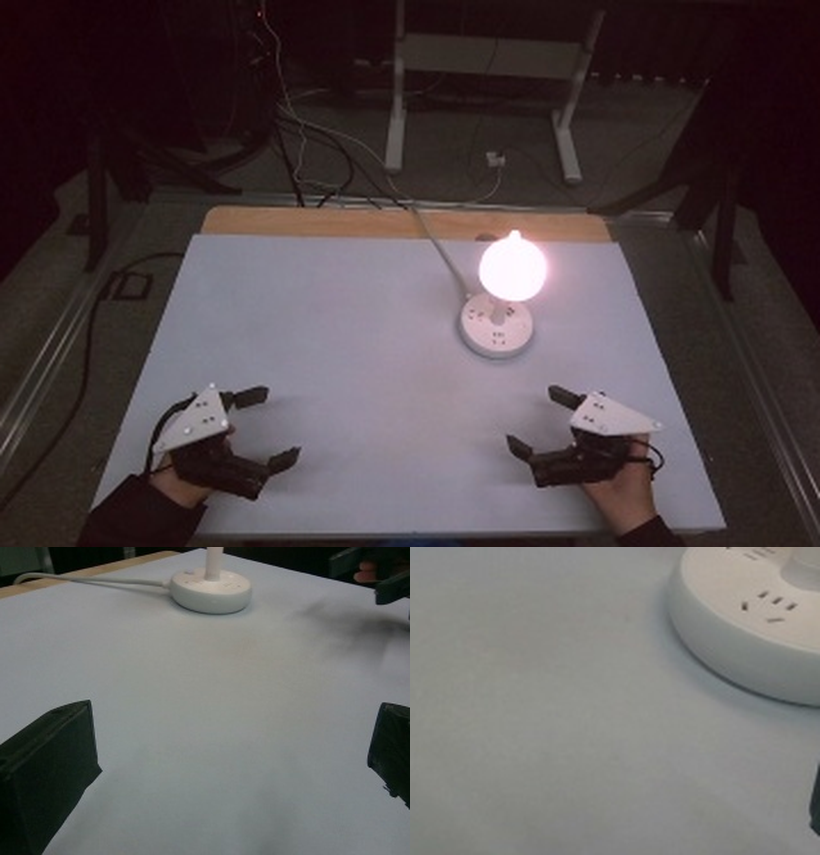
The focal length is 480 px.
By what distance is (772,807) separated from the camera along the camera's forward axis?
0.574 ft

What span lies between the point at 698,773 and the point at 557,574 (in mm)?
150

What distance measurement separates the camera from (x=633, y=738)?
190 mm

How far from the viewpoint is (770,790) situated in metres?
0.180

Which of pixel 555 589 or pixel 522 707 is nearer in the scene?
pixel 522 707

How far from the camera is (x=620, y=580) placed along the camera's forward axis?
0.274 meters

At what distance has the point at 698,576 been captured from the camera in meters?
0.227

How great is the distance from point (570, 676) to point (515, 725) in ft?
0.122

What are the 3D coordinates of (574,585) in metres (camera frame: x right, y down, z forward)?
(-0.023, -0.065, 0.266)

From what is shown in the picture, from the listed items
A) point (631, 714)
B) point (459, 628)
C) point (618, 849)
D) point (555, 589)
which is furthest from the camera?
point (555, 589)

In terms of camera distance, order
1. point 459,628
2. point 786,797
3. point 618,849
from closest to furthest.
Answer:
point 618,849
point 786,797
point 459,628

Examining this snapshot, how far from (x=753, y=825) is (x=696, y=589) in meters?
0.104

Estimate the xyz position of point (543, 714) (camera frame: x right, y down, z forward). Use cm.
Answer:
(-2.9, 0.5, 19.4)

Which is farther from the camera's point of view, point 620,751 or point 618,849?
point 620,751

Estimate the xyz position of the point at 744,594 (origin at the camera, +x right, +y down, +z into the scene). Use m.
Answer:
(0.055, -0.046, 0.218)

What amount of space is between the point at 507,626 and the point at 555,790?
100 mm

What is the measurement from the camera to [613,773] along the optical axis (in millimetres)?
176

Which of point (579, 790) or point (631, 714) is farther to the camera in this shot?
point (631, 714)

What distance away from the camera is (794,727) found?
0.672 feet

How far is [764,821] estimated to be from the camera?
0.170m

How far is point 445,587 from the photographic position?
0.831 ft

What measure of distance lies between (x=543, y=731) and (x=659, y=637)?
8.4 cm

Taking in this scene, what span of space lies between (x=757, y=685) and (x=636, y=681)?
0.050 metres
